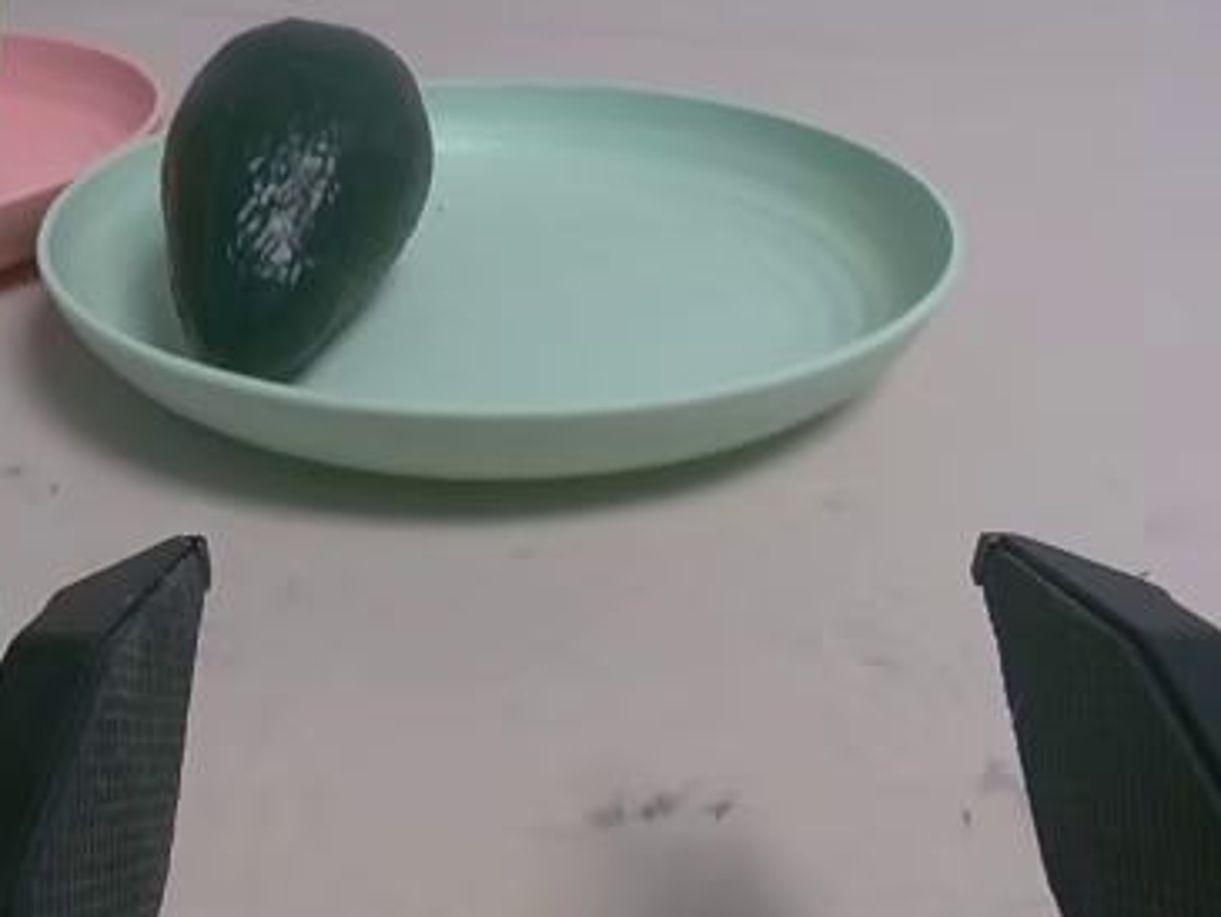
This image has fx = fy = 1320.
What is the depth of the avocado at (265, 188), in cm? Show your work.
Real size ~ 5.1 cm
Endpoints: (166, 138), (399, 255)
Size in the image = sqrt((399 - 166)**2 + (255 - 138)**2) = 261 px
Depth = focal length * real size / size in the image = 1320 * 5.1 / 261 = 25.8 cm
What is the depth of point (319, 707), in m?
0.187
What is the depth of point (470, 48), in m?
0.480
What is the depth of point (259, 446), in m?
0.246
